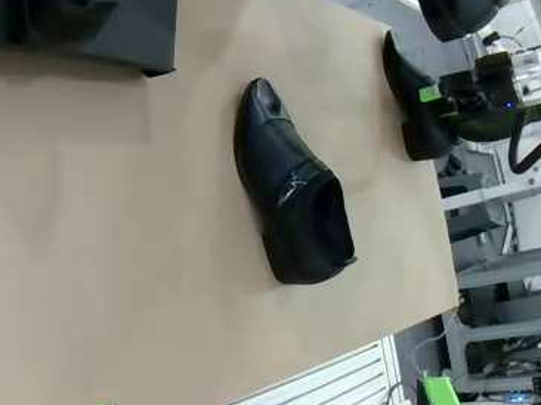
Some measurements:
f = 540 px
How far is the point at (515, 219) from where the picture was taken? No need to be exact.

3.61 m

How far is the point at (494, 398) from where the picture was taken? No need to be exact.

2.61 m

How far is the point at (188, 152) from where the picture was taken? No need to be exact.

0.62 m

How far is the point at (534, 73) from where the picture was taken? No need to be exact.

0.80 m

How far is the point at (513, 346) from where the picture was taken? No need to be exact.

2.59 m

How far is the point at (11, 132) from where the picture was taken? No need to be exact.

0.46 m

